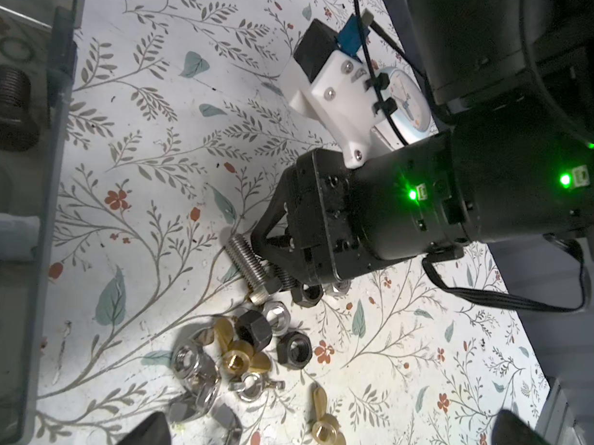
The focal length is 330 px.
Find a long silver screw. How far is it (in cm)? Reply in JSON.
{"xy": [264, 285], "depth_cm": 24.6}
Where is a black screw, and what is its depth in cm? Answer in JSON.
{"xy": [0, 122], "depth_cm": 15.9}
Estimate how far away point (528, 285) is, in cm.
53.3
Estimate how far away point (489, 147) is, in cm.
13.5
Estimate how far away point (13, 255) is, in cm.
15.9
